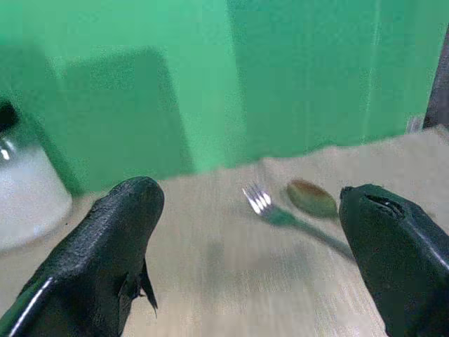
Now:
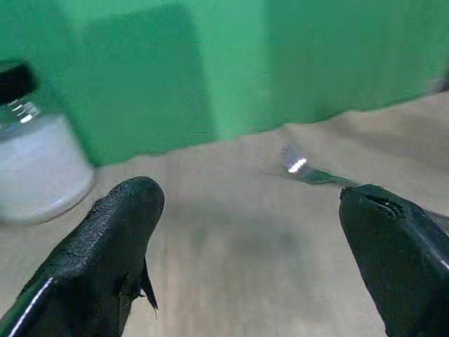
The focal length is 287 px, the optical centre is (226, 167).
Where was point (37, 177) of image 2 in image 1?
[11, 211]
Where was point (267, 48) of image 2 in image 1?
[239, 87]
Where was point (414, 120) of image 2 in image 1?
[389, 159]
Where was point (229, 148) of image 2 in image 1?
[204, 182]
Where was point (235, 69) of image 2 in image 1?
[208, 107]
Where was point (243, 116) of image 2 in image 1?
[218, 151]
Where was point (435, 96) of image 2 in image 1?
[415, 133]
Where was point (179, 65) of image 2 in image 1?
[154, 103]
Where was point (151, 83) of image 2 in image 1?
[127, 120]
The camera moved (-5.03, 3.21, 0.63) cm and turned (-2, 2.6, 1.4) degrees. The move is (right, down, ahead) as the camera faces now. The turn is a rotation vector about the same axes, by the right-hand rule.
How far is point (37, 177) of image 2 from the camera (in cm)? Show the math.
In image 1: (11, 211)
Lens distortion: small
With the camera's turn undone = (11, 211) rotated by (2, -2.6, -1.4) degrees = (-8, 208)
Shift in x = -8 − 37 = -45 px
Pixels from centre = -8 − 226 = -234 px
Depth = (focal length × move right − pixels from centre × move ahead) ÷ shift = (287 × (-5.03) − (-234) × 0.63) ÷ (-45) = (-1443.61 − (-147.42)) ÷ (-45) = -1296.19 ÷ (-45) = 28.8 cm
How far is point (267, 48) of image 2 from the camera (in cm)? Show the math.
In image 1: (239, 87)
Lens distortion: small
With the camera's turn undone = (239, 87) rotated by (2, -2.6, -1.4) degrees = (224, 76)
Shift in x = 224 − 267 = -43 px
Pixels from centre = 224 − 226 = -2 px
Depth = (focal length × move right − pixels from centre × move ahead) ÷ shift = (287 × (-5.03) − (-2) × 0.63) ÷ (-43) = (-1443.61 − (-1.26)) ÷ (-43) = -1442.35 ÷ (-43) = 33.5 cm
